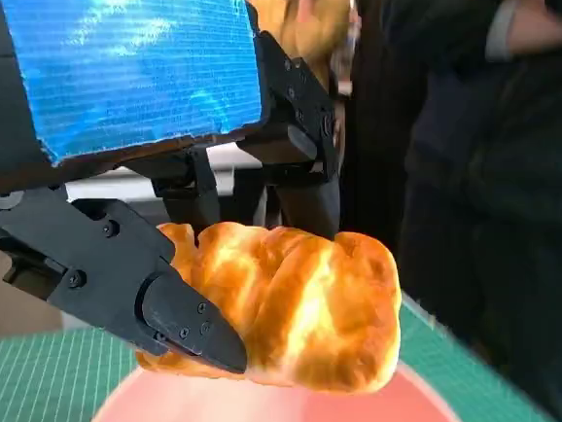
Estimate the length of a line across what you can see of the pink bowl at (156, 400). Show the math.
Real span ≈ 19.2 cm
Edge pixels: (111, 395), (437, 395)
Span in the image = 437 − 111 = 326 px
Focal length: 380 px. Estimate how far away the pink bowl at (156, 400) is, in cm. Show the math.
Depth = focal length × real span ÷ span in the image = 380 × 19.2 ÷ 326 = 22.4 cm
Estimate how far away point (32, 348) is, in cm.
39.3
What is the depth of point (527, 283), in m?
0.448
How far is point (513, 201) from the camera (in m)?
0.437
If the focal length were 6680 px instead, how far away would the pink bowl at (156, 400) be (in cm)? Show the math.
Depth = focal length × real span ÷ span in the image = 6680 × 19.2 ÷ 326 = 393.4 cm
